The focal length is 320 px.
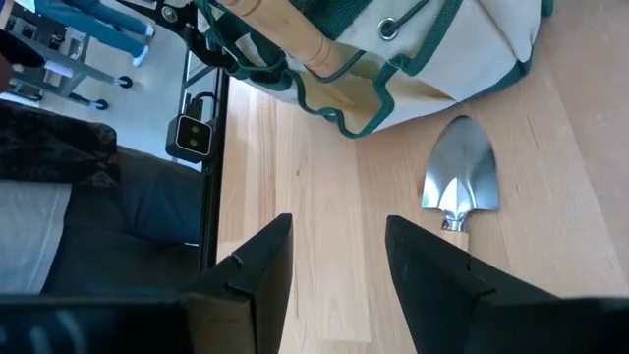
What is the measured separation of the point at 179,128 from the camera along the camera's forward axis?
0.370 meters

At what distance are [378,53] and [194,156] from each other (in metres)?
0.292

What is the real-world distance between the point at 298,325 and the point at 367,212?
11.0cm

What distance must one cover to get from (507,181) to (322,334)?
17.2 cm

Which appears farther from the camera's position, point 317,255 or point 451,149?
point 317,255

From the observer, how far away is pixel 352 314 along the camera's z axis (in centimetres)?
23.6

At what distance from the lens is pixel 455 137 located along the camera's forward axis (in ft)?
0.725

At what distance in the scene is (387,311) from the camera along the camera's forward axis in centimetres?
22.1

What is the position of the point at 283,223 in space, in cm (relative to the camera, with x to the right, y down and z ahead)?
(-0.9, 1.5, 9.4)

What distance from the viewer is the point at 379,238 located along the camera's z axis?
23.8 cm

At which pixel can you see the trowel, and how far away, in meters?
(460, 177), 0.211 meters

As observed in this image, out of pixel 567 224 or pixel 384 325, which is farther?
pixel 384 325

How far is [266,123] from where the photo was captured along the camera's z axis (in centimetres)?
35.8

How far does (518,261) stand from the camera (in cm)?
18.1

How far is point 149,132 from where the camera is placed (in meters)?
2.645

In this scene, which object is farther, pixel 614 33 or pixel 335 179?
pixel 335 179

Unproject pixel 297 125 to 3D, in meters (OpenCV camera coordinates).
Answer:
(-0.016, -0.050, 0.326)

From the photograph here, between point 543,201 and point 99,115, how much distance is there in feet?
13.721
